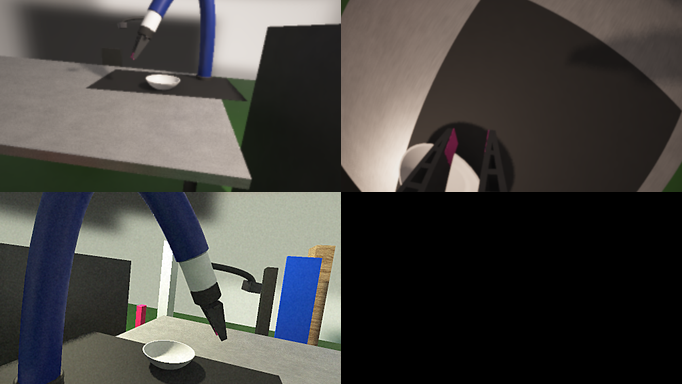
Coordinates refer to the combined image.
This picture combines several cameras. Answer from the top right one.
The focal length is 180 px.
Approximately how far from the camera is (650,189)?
8.39 inches

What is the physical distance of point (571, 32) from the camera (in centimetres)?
22.5

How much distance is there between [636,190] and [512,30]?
0.33 metres

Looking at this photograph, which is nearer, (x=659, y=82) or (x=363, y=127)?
(x=659, y=82)

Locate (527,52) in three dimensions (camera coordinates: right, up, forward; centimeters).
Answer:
(2.1, 5.9, 23.3)

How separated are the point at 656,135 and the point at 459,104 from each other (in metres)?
0.32

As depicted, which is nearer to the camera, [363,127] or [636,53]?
[636,53]

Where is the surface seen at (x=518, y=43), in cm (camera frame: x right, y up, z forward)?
(0.9, 7.2, 23.4)

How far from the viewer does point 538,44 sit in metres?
0.23

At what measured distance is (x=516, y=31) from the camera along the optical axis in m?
0.23

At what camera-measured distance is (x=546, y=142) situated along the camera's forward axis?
23.3 cm

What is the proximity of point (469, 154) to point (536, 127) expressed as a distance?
10.6 cm

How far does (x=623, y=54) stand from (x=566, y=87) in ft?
0.34

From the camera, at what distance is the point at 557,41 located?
0.748 ft

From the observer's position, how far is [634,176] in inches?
8.53

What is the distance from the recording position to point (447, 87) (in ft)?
0.81

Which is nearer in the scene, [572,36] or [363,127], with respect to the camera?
[572,36]
